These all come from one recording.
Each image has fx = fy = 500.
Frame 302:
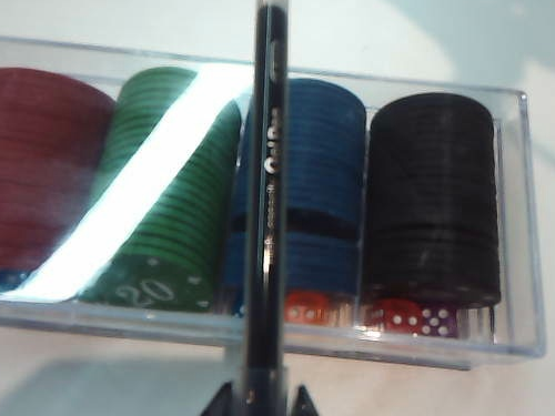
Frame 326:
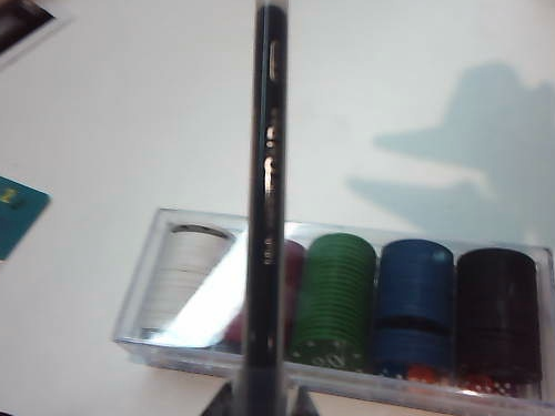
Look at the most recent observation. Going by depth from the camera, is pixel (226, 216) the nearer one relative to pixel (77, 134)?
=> yes
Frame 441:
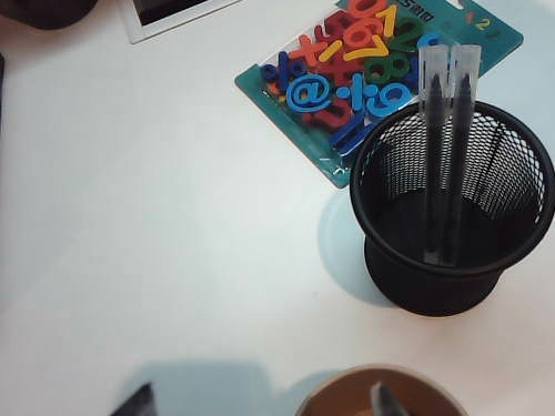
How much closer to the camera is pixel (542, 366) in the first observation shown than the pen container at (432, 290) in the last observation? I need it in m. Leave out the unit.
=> 0.114
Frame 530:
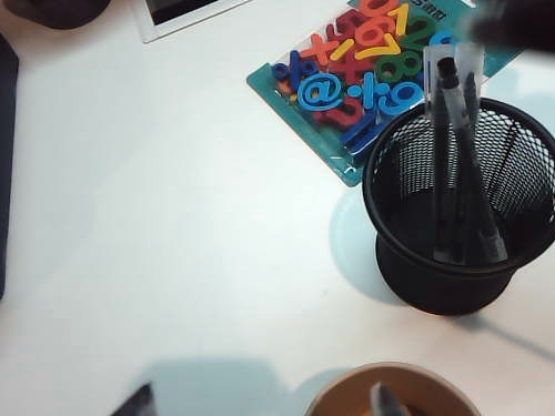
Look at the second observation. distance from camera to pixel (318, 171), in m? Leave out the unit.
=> 0.330
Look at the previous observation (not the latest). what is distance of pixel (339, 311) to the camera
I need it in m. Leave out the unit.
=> 0.307
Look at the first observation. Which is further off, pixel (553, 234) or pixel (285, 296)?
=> pixel (553, 234)
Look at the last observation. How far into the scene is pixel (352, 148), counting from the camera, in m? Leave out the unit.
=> 0.342
